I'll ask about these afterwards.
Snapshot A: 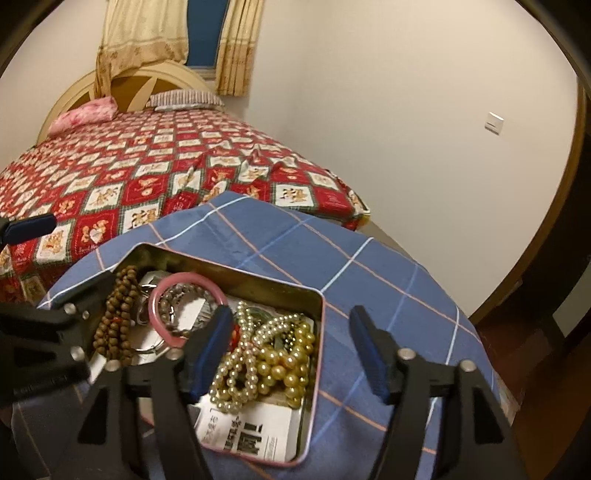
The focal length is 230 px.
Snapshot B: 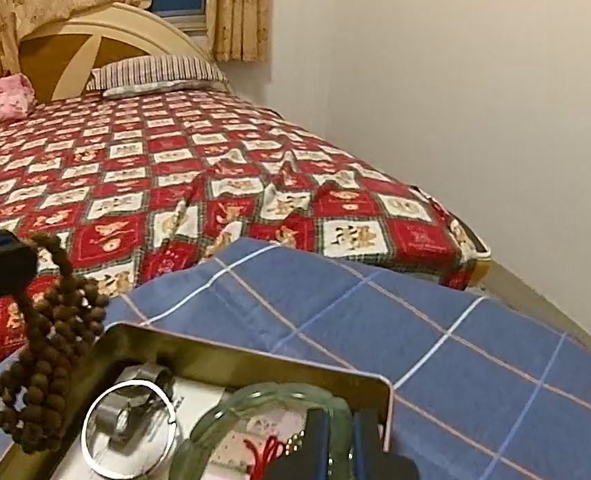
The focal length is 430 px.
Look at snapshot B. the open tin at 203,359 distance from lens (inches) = 10.8
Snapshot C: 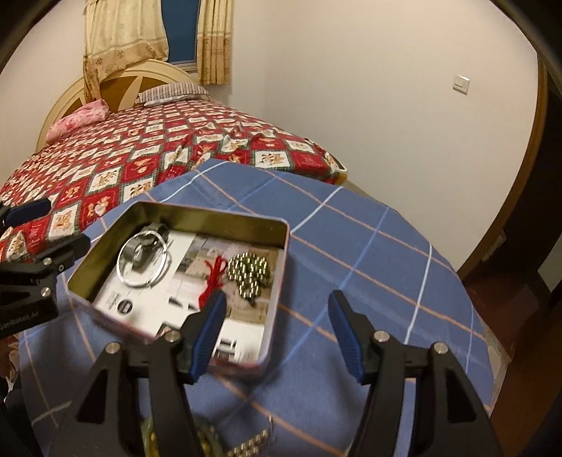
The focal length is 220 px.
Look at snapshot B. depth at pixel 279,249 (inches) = 16.4
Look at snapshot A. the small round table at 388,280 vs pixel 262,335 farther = small round table at 388,280
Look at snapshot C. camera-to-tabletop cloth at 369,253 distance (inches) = 10.1
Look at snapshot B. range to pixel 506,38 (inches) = 49.7
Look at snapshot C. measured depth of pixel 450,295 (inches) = 8.0
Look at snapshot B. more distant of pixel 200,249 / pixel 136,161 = pixel 136,161
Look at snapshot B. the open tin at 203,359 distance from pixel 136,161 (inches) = 25.0
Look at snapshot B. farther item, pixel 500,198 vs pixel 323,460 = pixel 500,198
